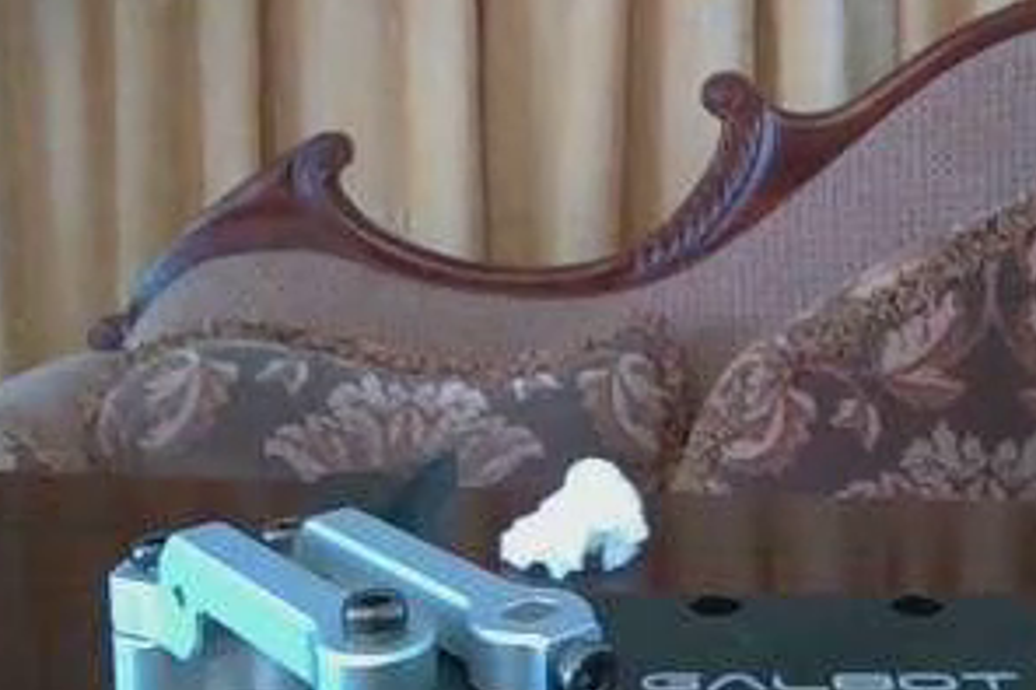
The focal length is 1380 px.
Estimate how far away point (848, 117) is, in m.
1.85
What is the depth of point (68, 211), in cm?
251.0
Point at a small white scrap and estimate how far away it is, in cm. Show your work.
Position in the image: (596, 516)
Opposite edges: (548, 503), (614, 569)
Size in pixels = sqrt((614 - 548)**2 + (569 - 503)**2) = 93 px
Actual size ~ 4.0 cm
Distance = focal length * actual size / size in pixels = 1380 * 4.0 / 93 = 59.4 cm
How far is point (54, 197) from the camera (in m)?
2.51
